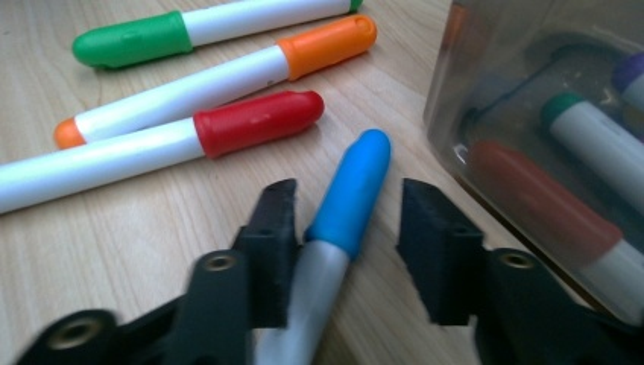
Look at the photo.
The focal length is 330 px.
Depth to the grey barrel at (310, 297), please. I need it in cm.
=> 9.1 centimeters
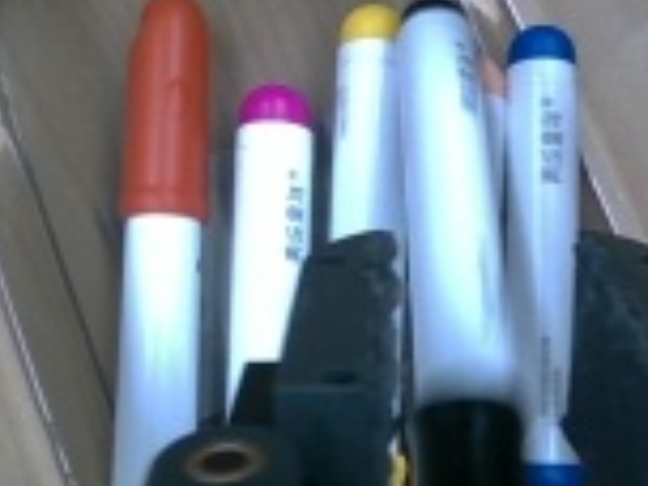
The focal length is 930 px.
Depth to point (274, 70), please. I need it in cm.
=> 20.4 centimeters
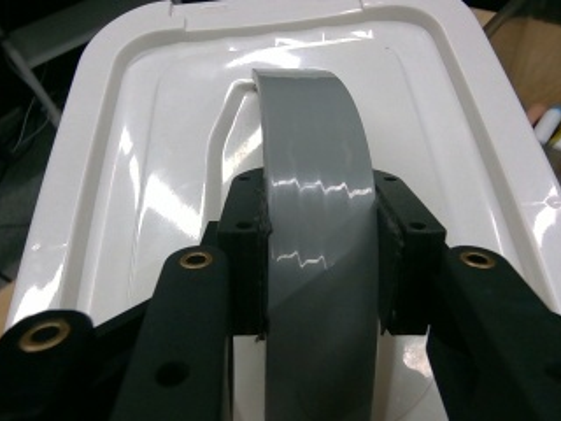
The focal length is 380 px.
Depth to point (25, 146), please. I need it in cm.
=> 169.7 centimeters
